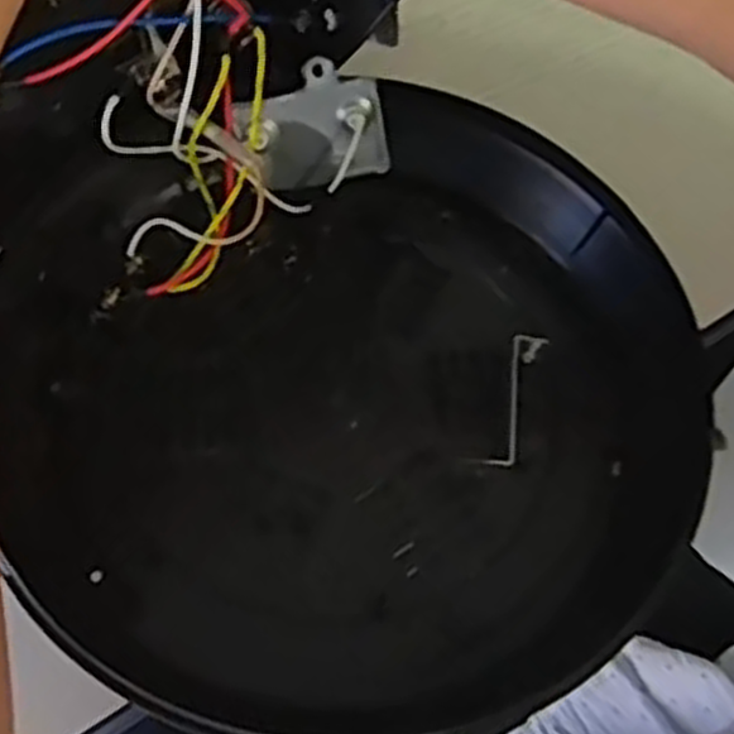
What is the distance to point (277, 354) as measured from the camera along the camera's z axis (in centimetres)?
38.5

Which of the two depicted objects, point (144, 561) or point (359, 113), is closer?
point (144, 561)

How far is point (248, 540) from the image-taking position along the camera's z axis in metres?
0.35

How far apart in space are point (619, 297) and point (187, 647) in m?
0.21

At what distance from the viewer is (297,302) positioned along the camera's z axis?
395mm

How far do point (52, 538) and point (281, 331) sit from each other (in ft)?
0.38

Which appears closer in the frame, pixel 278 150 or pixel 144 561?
pixel 144 561

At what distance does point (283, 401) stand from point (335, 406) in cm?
2.0

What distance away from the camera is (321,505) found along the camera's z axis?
35.2cm

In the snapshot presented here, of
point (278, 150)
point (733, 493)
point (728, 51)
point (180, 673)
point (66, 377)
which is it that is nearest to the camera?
point (728, 51)

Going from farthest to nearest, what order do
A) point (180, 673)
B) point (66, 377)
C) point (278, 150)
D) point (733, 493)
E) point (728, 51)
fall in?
point (733, 493) > point (278, 150) > point (66, 377) > point (180, 673) > point (728, 51)

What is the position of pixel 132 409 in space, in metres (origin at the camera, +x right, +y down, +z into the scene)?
(-0.087, 0.016, 0.365)

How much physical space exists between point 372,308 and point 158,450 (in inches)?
4.01

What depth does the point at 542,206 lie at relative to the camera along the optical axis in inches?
16.04

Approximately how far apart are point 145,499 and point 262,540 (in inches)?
1.78

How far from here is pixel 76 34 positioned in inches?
13.16

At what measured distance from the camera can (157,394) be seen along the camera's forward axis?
0.37 metres

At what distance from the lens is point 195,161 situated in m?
0.39

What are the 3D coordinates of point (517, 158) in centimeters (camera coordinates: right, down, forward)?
(6.1, -8.4, 40.4)

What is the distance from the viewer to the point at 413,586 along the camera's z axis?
0.34 meters

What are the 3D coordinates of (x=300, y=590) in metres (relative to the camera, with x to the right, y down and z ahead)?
(-0.023, 0.077, 0.339)

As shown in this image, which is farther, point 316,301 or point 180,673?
point 316,301

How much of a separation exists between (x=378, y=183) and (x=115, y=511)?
175 mm
